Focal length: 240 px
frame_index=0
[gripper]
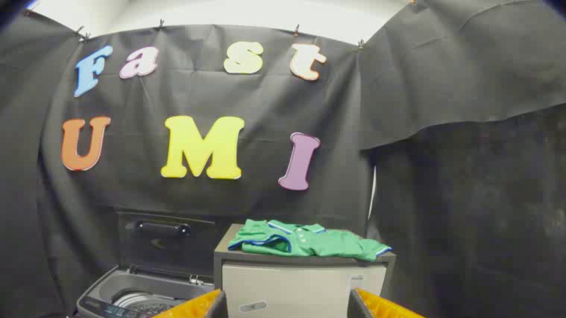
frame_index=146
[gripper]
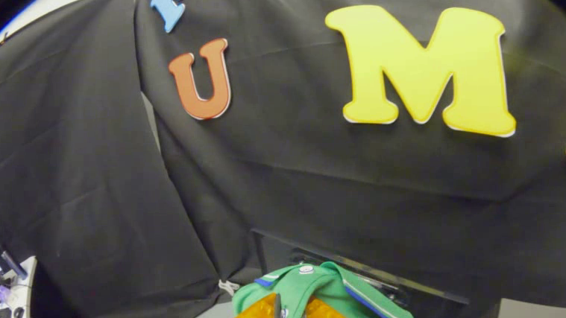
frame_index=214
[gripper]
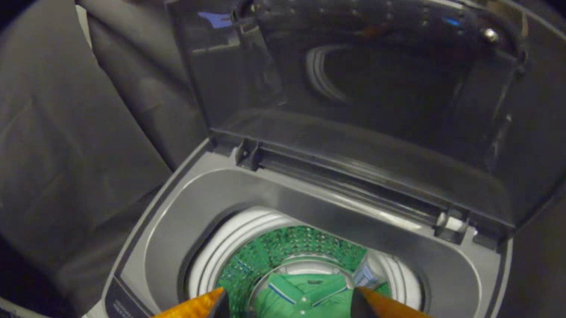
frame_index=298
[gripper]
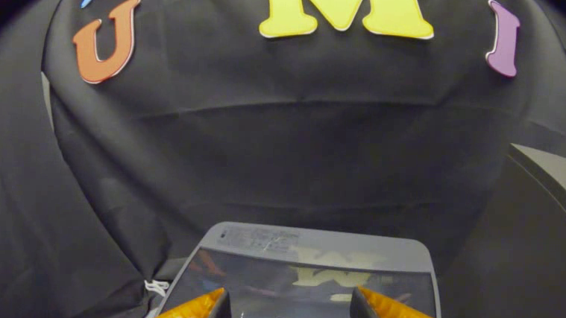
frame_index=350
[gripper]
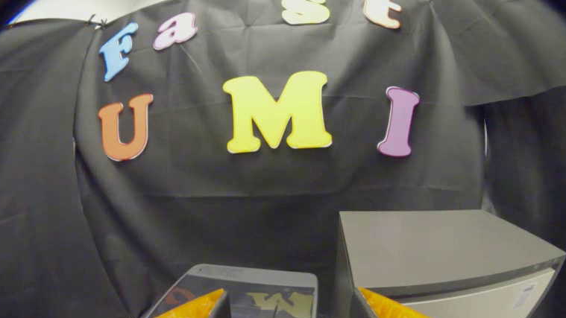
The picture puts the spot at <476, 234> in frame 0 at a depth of 468 millimetres.
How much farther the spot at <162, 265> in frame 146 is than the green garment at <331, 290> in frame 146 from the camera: 814 millimetres.
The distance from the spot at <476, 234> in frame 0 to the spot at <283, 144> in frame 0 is 873 millimetres.
